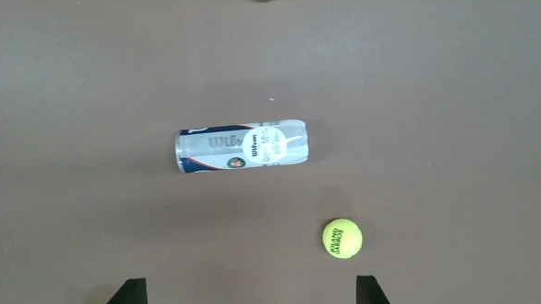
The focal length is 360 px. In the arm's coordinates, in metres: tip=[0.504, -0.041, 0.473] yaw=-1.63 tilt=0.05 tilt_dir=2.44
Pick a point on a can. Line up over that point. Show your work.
Can: at (275, 142)
Going straight down, the gripper lands at: (274, 149)
Offset right in the picture ≈ 0.000 m
Offset up in the picture ≈ 0.010 m
Picture right, in the arm's axes = (cos(yaw), sin(yaw)) = (cos(-1.63), sin(-1.63)) = (-0.059, -0.998)
Picture up, in the arm's axes = (-sin(yaw), cos(yaw)) = (0.998, -0.059)
Move = offset right × picture right + offset up × picture up = 0.000 × (-0.059, -0.998) + 0.010 × (0.998, -0.059) = (0.010, -0.001) m
New position = tip + move = (0.504, -0.041) + (0.010, -0.001) = (0.514, -0.042) m
Distance to move = √(0.010² + (-0.001)²) = 0.010 m
Lined up already (within 0.02 m)? 0.010 < 0.02, so yes
